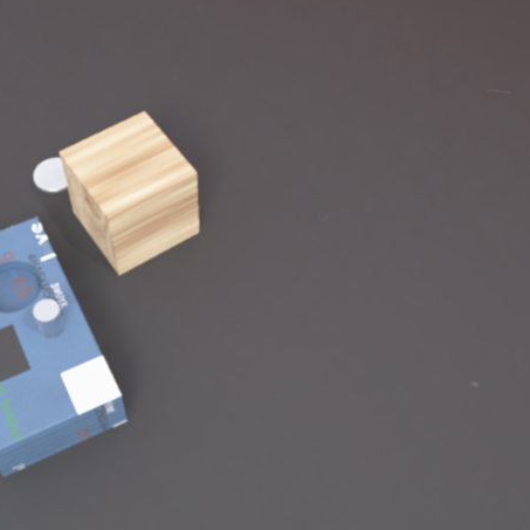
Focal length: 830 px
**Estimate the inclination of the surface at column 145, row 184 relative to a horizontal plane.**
About 0°

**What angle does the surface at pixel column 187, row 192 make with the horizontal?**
About 90°

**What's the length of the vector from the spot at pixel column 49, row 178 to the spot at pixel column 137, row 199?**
About 69 millimeters

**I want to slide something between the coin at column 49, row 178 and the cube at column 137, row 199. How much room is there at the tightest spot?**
About 12 millimeters

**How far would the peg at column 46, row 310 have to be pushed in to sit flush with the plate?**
About 12 millimeters

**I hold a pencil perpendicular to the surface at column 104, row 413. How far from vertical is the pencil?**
About 90°

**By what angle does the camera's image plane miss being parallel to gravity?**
About 56°

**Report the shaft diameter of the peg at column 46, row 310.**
About 9 millimeters

